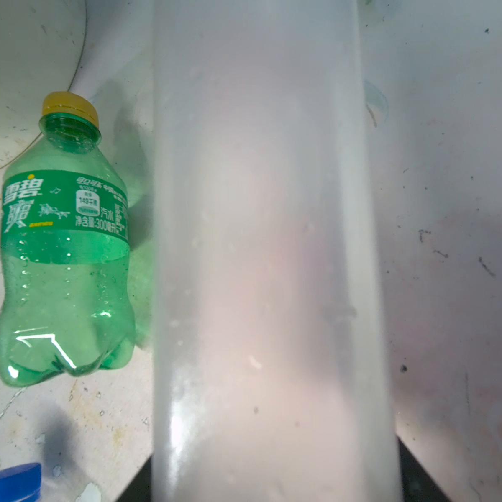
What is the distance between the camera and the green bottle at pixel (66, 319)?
13.7 centimeters
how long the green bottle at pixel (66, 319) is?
15.7 centimeters
